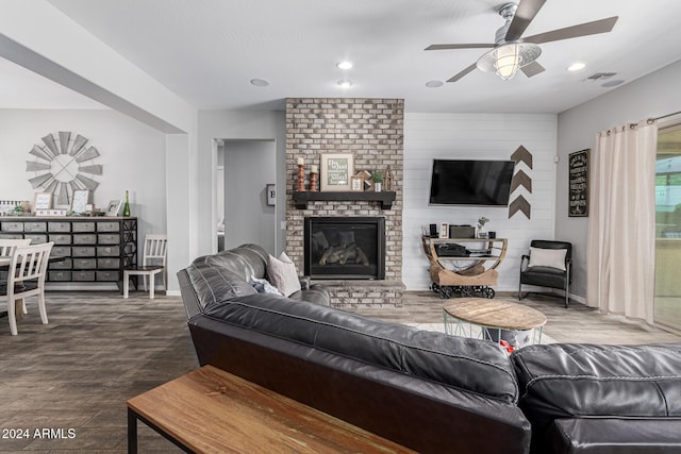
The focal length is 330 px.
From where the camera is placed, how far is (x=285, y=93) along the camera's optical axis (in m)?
4.30

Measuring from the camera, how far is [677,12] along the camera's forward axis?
2547 mm

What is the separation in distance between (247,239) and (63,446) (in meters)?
4.36

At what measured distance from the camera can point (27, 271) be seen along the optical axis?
3623mm

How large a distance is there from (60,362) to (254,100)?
140 inches

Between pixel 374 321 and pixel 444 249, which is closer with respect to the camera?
pixel 374 321

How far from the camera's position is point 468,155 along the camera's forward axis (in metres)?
5.17

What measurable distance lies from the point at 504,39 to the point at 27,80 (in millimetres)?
5278

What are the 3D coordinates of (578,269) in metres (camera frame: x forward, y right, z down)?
(4.73, 3.38, 0.60)

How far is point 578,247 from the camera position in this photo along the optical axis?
4723mm

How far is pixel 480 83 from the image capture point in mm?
3918

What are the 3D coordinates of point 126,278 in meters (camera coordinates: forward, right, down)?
(4.76, -3.06, 0.73)

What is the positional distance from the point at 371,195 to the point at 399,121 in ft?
3.58

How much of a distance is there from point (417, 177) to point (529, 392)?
4599 millimetres

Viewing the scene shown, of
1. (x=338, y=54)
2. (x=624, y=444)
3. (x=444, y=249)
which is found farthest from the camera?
(x=444, y=249)

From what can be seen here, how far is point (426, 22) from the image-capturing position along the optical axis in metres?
2.68

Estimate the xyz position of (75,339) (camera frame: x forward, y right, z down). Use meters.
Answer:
(3.19, -2.54, 1.08)

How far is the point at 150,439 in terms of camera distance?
179cm

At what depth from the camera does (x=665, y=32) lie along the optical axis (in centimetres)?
283

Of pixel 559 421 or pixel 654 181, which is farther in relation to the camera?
pixel 654 181

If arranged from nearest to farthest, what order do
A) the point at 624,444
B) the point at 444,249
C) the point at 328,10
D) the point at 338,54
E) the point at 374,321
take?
the point at 624,444 → the point at 374,321 → the point at 328,10 → the point at 338,54 → the point at 444,249

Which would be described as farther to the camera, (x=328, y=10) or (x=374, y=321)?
(x=328, y=10)

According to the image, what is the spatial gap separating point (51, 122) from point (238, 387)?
618 cm
